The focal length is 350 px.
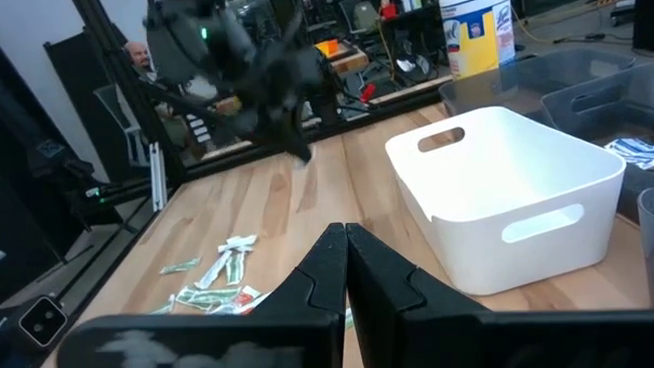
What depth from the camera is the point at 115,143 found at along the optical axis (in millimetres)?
3474

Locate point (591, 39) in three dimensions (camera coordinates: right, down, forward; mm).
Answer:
(2570, -1401, 3424)

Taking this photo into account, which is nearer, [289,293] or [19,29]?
[289,293]

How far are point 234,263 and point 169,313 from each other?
8.9cm

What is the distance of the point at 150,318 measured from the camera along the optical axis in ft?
0.111

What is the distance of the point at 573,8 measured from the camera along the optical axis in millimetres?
3953

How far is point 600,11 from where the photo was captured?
3.794m

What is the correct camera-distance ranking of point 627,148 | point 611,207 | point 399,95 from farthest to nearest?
point 399,95
point 627,148
point 611,207

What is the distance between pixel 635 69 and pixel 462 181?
0.209 m

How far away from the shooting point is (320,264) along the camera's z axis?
7.6cm

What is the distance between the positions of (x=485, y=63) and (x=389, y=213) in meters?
0.348

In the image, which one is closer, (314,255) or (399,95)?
(314,255)

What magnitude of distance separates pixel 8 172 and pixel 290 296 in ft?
10.281

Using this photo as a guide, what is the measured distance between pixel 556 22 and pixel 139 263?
15.812 ft

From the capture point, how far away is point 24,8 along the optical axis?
10.235 feet

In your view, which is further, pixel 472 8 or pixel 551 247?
pixel 472 8

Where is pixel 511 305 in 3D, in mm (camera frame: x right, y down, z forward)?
(140, 92, 267)

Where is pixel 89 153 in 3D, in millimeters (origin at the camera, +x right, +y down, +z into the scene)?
(-2512, -325, 3608)

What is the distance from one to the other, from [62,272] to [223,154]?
100.18 inches

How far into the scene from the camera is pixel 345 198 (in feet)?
1.619

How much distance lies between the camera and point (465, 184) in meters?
0.429

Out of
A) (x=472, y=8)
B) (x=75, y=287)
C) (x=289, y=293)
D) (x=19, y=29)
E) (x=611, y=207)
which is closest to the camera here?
(x=289, y=293)

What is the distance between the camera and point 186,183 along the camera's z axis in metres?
0.768
